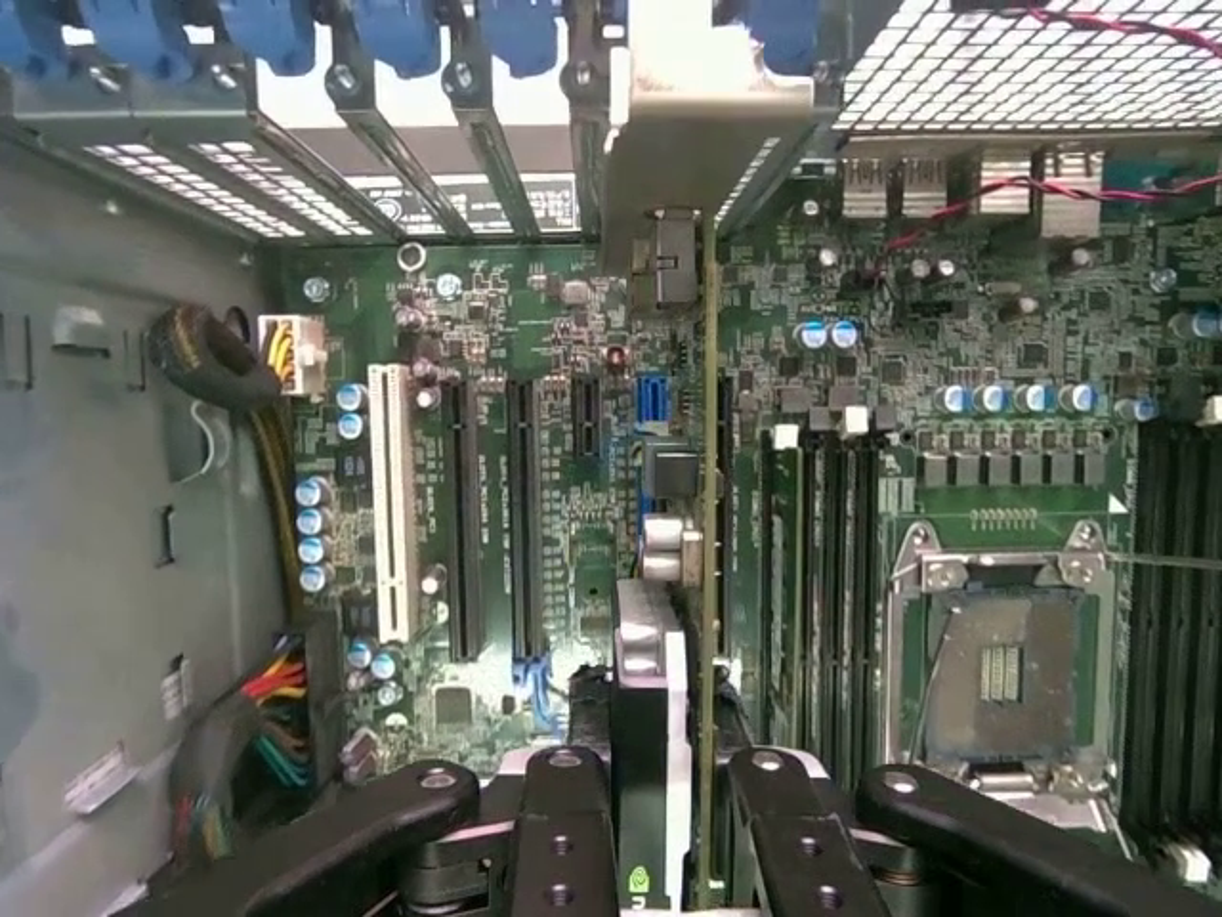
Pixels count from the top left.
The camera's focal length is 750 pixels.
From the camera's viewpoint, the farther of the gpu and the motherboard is the motherboard.
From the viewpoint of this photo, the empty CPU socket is 24.9 centimeters away.
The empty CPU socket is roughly 7.6 centimeters across.
